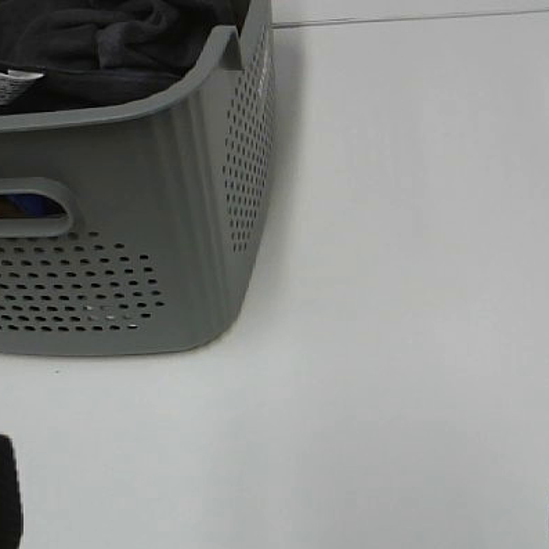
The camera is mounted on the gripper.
Prompt: how much further forward from fingertips to the basket seen at <126, 264>
In centimeters, please. Return JSON.
Response: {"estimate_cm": 24.8}

Prompt: Must the jaws be moved left so they line up with the basket seen at <126, 264>? Return JSON.
Response: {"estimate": true}

